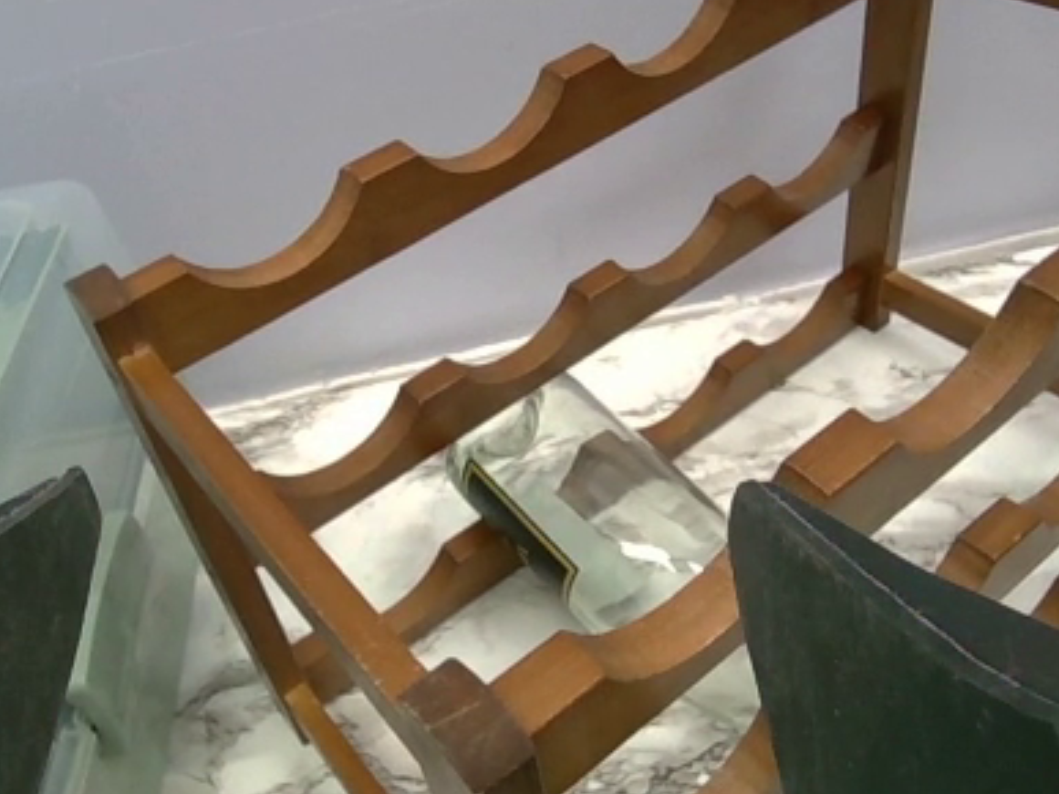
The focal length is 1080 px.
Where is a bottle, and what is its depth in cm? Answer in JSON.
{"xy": [595, 507], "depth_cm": 49.9}
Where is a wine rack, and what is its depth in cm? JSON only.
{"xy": [502, 746], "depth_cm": 20.7}
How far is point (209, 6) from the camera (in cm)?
54.9
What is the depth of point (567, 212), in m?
0.66
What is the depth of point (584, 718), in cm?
22.3
